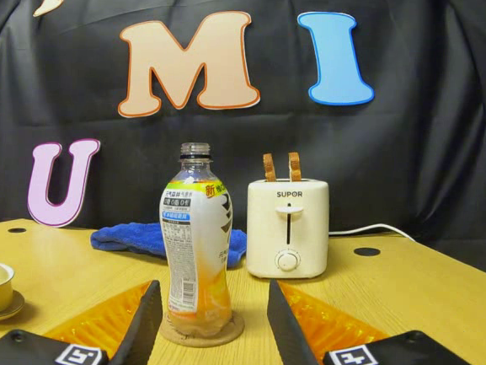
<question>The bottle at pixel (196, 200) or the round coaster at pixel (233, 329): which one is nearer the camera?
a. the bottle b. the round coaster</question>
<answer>a. the bottle</answer>
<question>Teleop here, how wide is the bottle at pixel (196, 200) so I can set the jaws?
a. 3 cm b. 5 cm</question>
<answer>b. 5 cm</answer>
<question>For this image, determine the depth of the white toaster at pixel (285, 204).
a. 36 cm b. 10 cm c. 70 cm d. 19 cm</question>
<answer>a. 36 cm</answer>
